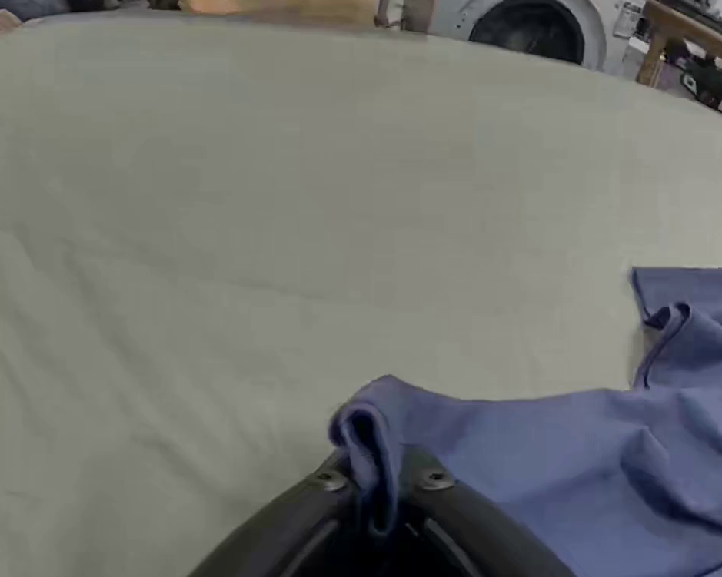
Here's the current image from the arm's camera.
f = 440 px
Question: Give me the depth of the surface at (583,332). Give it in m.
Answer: 0.268 m

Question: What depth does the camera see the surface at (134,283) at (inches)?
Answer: 9.6 in

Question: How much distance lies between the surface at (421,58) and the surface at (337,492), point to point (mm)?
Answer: 652 mm

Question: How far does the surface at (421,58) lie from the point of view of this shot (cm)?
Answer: 59.9 cm

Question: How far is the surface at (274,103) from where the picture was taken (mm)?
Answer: 419 mm

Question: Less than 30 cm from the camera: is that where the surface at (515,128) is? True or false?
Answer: false

